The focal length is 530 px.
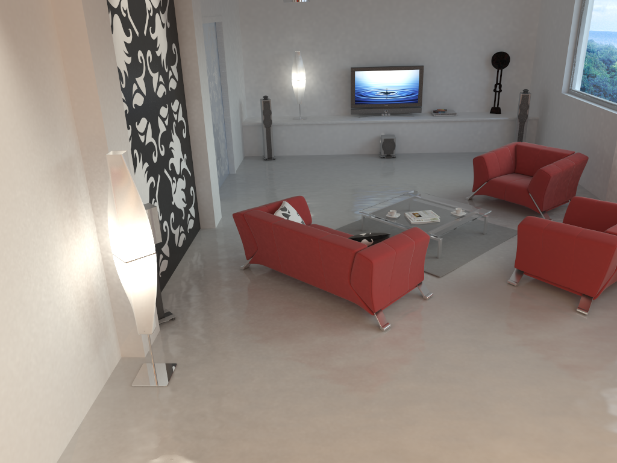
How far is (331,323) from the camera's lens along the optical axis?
4796 mm

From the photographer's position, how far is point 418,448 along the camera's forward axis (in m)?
3.41

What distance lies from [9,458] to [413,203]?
5126 millimetres

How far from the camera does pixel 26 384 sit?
3.08m

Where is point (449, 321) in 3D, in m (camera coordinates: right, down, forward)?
(1.26, 0.80, 4.77)

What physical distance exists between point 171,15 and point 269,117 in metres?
4.00

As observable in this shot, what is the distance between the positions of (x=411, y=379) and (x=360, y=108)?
741 centimetres

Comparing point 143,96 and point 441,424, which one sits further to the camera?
point 143,96

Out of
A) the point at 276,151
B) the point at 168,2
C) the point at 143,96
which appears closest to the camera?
the point at 143,96

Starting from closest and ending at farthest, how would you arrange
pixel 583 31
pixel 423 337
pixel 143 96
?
1. pixel 423 337
2. pixel 143 96
3. pixel 583 31

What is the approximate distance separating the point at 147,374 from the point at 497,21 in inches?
350

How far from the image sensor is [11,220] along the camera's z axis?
2.96 meters

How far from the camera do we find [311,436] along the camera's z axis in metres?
3.53

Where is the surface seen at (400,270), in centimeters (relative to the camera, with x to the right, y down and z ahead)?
(83, 36, 481)

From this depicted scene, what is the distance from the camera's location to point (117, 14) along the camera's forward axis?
174 inches

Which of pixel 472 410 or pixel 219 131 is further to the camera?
pixel 219 131

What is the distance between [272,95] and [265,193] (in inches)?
121

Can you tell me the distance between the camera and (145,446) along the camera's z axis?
11.5ft

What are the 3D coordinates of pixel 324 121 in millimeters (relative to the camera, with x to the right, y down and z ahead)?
(300, -2067, 10043)

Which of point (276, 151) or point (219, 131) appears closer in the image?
point (219, 131)

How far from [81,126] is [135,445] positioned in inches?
85.7

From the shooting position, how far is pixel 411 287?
506cm

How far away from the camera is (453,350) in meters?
4.36
